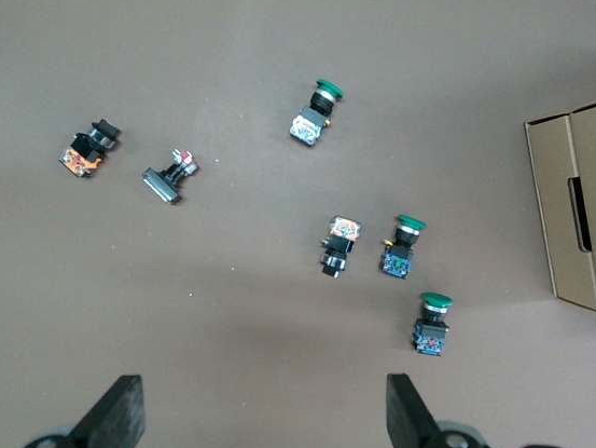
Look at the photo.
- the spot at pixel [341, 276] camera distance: 563 millimetres
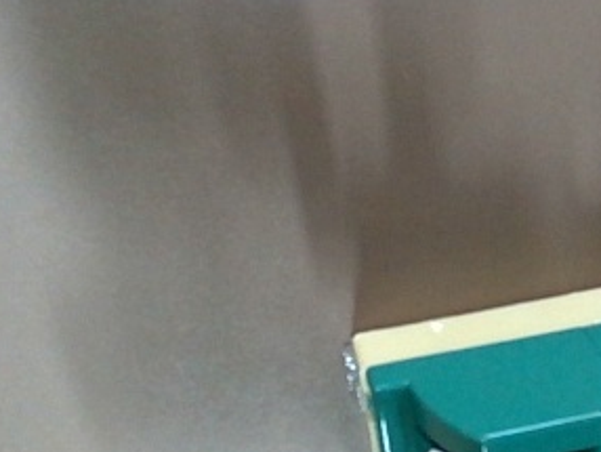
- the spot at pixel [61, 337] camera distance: 194 millimetres
